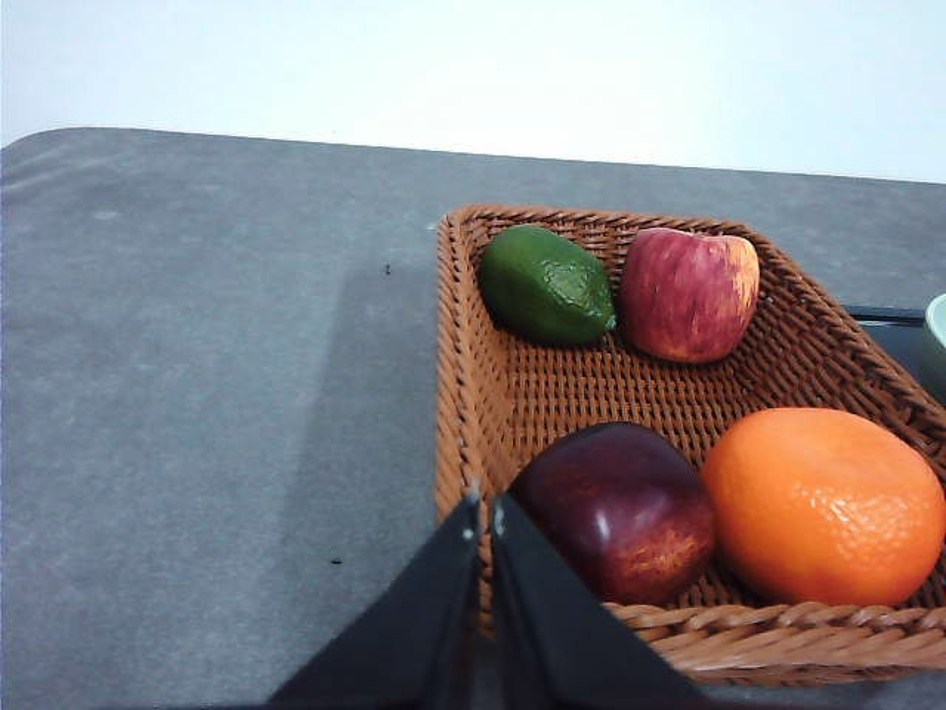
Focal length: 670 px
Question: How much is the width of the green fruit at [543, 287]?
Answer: 8.0 cm

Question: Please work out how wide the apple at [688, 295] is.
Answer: 6.9 cm

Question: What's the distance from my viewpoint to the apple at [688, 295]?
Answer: 33.3 cm

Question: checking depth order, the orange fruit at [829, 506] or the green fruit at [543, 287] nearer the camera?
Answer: the orange fruit

